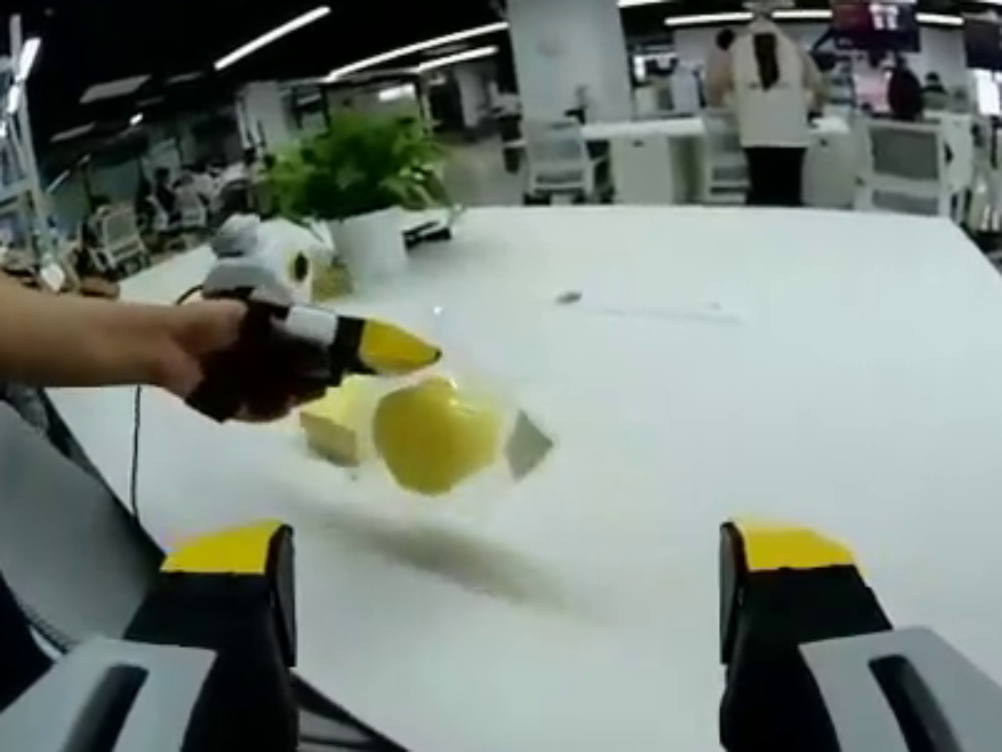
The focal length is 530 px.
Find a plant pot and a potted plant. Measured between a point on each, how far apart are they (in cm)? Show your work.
Plant pot: at (368, 243), depth ≈ 95.8 cm
Potted plant: at (353, 176), depth ≈ 89.0 cm
Difference across the image ≈ 11.5 cm
Depth difference = 95.8 - 89.0 = 6.8 cm
Distance = sqrt(difference across the image^2 + depth difference^2) = sqrt(11.5^2 + 6.8^2) = 13.4 cm
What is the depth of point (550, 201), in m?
3.764
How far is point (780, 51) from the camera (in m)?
2.206
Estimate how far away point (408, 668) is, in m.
0.252
